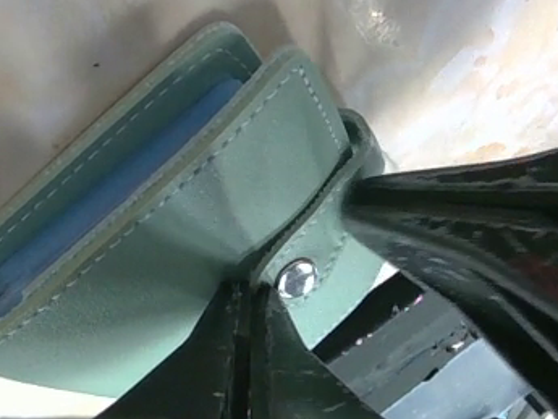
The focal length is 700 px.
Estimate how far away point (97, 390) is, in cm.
13.3
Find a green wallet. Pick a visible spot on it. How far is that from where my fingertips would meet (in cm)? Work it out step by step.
Where the fingertips would meet: at (244, 295), depth ≈ 14.9 cm
Green wallet: at (188, 199), depth ≈ 11.2 cm
Ahead = object depth - fingertip depth = 11.2 - 14.9 = -3.7 cm
Right of the fingertips ≈ -0.9 cm
Down from the fingertips ≈ -2.0 cm
Total distance = sqrt(ahead^2 + right^2 + down^2) = sqrt((-3.7)^2 + (-0.9)^2 + (-2.0)^2) = 4.3 cm
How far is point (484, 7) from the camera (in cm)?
15.4
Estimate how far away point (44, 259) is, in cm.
11.5
